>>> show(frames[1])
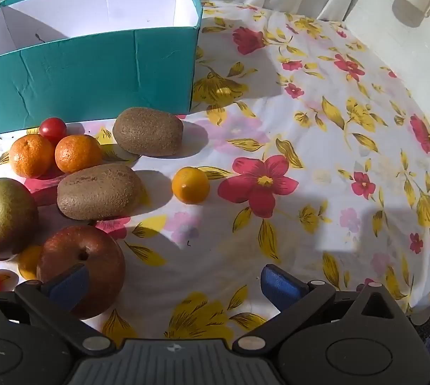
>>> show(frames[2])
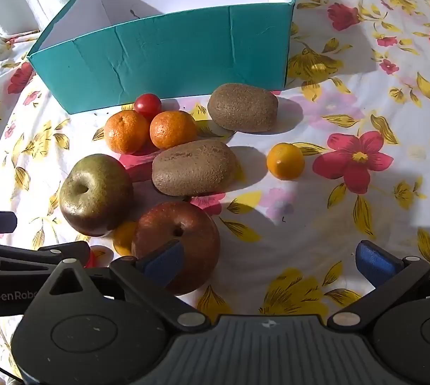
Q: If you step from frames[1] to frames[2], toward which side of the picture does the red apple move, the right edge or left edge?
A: right edge
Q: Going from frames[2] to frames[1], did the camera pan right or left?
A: right
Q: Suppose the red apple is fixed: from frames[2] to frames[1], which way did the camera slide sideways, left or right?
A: right
